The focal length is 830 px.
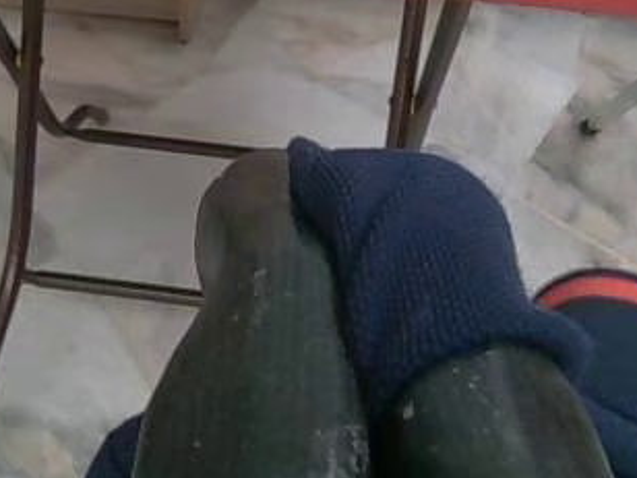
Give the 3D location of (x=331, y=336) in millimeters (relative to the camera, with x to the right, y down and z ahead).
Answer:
(1, 7, 66)

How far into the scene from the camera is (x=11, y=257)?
829 mm

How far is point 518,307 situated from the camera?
6.7 cm

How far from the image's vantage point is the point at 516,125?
136.1cm

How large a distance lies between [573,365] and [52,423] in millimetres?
905

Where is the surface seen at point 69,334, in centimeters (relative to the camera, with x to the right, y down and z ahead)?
(-29.2, 11.1, 97.6)

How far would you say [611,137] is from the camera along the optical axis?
53.89 inches

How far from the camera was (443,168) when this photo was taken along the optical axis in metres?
0.082

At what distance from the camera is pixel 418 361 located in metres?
0.064

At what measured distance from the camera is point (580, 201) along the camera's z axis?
1.250 meters

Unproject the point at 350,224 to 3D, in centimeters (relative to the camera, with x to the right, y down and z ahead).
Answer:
(0.3, -0.1, 7.3)

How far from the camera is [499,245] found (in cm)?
7.4

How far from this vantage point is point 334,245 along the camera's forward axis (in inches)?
2.88
